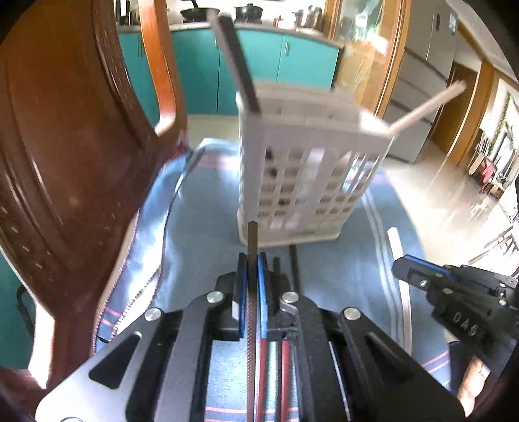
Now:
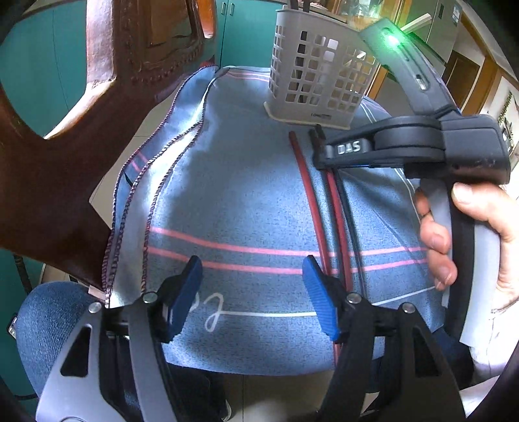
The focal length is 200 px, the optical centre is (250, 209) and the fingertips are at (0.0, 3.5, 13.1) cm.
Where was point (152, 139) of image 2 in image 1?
[117, 287]
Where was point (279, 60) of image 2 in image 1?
[243, 181]
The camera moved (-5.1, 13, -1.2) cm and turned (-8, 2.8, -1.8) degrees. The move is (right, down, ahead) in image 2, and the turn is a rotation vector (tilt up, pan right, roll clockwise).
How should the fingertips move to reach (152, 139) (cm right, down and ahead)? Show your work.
In image 1: (117, 287)
Lens distortion: too large to triangulate
Depth by eye ≈ 18.8 cm
Right of the camera ≈ -10.7 cm
Down from the camera ≈ -7.6 cm
Offset = (right, down, depth) - fingertips = (-10.7, -7.6, 18.8) - (0.0, 3.5, 13.1) = (-10.7, -11.1, 5.7) cm
Would closing now pinch that exact spot? no
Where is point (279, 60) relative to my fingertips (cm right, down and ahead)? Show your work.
In image 1: (243, 181)
Lens distortion: too large to triangulate
Depth by eye ≈ 19.3 cm
Right of the camera ≈ 3.5 cm
Down from the camera ≈ -18.3 cm
Offset = (right, down, depth) - fingertips = (3.5, -18.3, 19.3) - (0.0, 3.5, 13.1) = (3.5, -21.8, 6.2) cm
Would closing now pinch that exact spot? no
